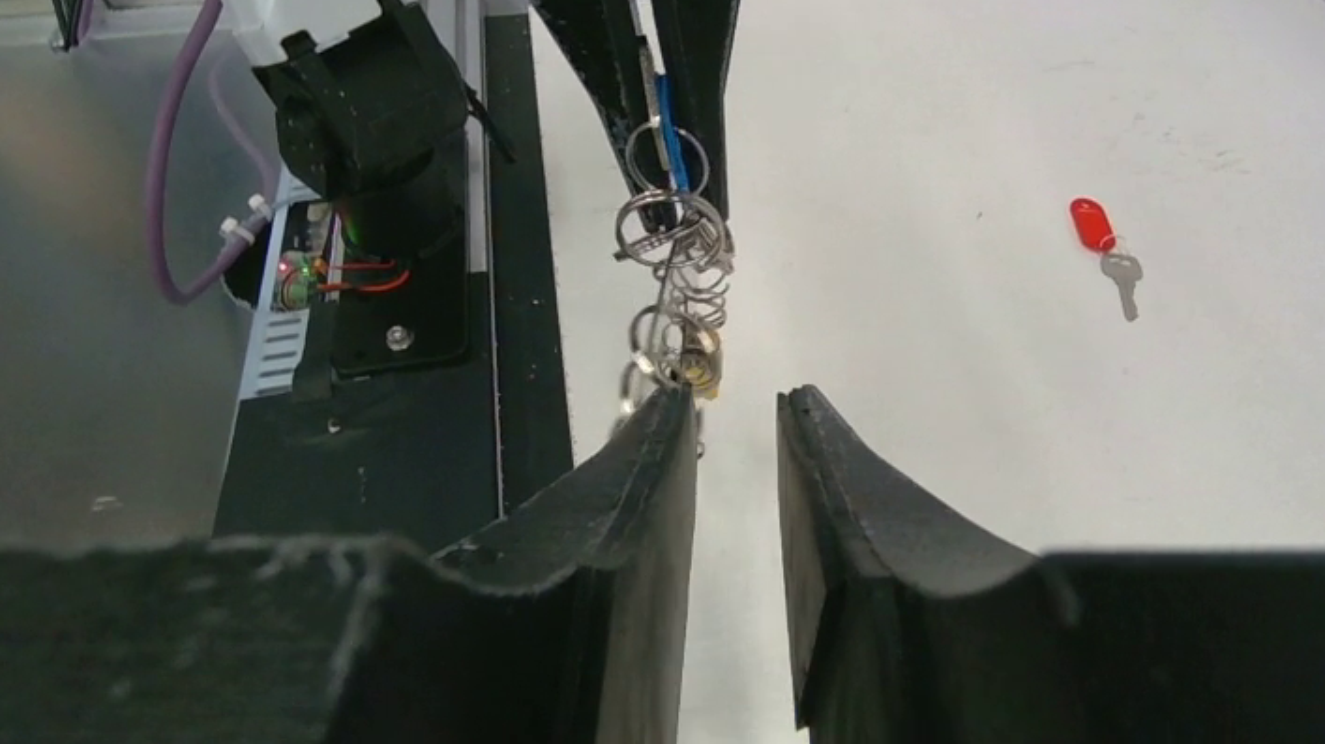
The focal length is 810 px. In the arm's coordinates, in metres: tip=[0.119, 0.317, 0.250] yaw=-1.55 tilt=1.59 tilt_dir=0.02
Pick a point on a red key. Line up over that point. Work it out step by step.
Red key: pixel (1091, 225)
Where the gripper would land: (720, 725)
Offset right in the picture ≈ 0.234 m
Offset up in the picture ≈ 0.292 m
Picture right, in the arm's axes = (cos(yaw), sin(yaw)) = (cos(-1.55), sin(-1.55)) = (0.021, -1.000)
Picture up, in the arm's axes = (-sin(yaw), cos(yaw)) = (1.000, 0.021)
Move = offset right · picture right + offset up · picture up = 0.234 · (0.021, -1.000) + 0.292 · (1.000, 0.021) = (0.297, -0.228) m
New position = tip + move = (0.119, 0.317) + (0.297, -0.228) = (0.416, 0.089) m
Distance to move = √(0.297² + (-0.228)²) = 0.374 m
Already lined up (within 0.02 m)? 0.374 ≥ 0.02, so no
